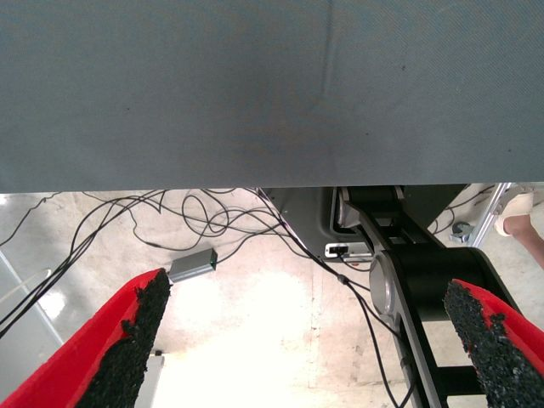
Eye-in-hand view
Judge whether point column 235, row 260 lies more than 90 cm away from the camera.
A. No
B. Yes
B
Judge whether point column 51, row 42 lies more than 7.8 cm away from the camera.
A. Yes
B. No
A
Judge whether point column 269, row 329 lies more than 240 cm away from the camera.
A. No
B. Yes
A
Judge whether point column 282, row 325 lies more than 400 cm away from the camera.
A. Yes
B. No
B
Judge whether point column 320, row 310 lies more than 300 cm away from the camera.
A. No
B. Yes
A
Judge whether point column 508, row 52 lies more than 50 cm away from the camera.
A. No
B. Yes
A
